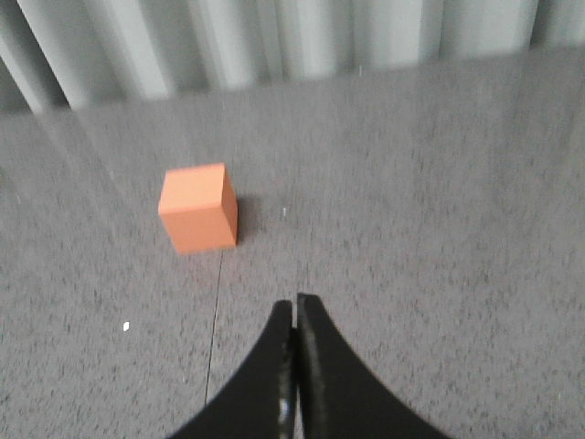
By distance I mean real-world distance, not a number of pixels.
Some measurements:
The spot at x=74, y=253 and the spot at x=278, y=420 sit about 47cm from each other.
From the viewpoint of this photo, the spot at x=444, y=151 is 52cm away.
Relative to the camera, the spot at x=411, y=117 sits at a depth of 58cm.
